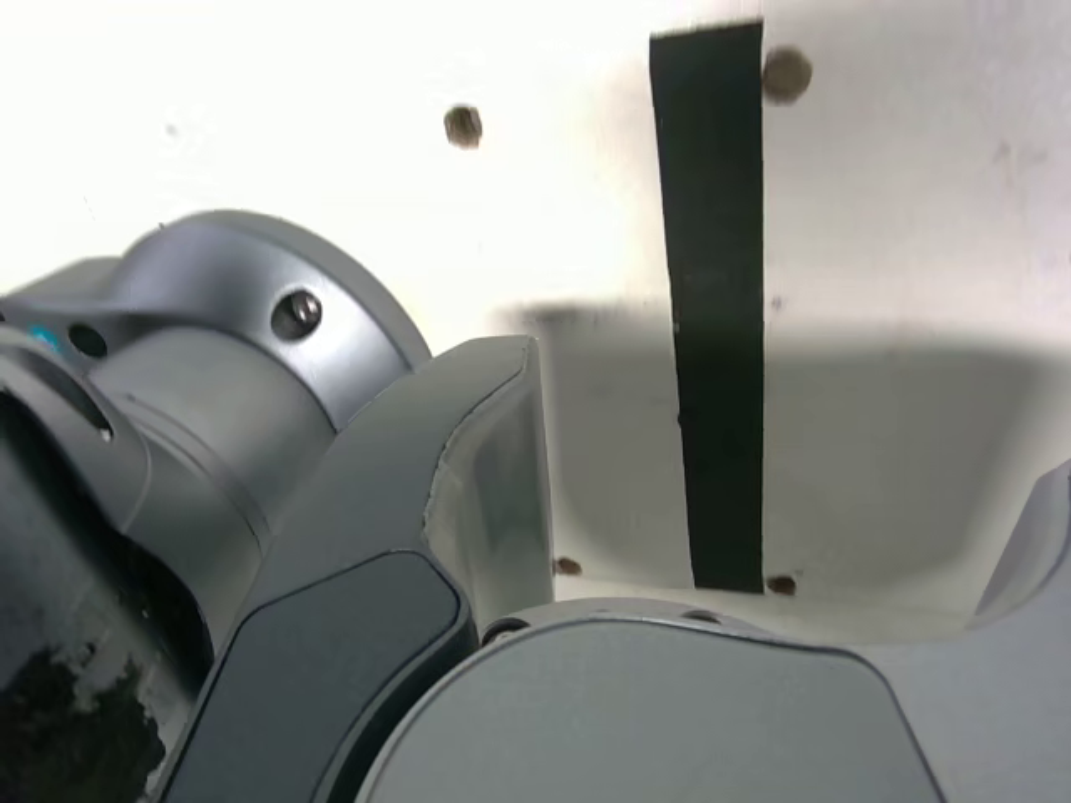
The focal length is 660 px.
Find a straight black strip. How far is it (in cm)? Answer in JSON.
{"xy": [705, 71], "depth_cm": 12.1}
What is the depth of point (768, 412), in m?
0.16
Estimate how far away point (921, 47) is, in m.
0.11
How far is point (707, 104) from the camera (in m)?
0.12
